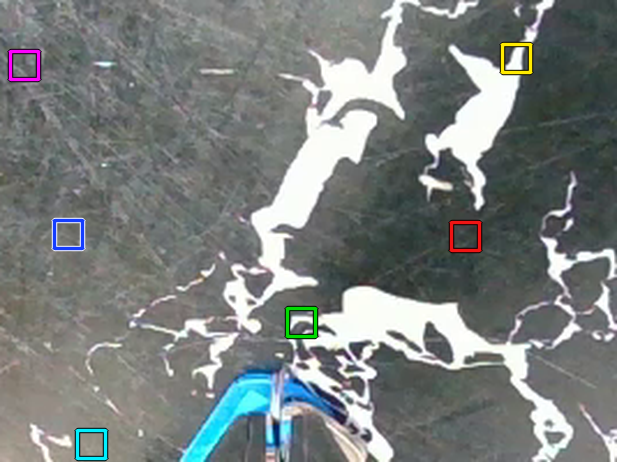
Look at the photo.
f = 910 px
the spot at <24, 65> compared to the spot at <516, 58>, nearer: the spot at <516, 58>
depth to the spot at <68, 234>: 6 in
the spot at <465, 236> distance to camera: 5 in
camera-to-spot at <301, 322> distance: 6 in
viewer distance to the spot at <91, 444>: 8 in
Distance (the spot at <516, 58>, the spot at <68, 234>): 3 in
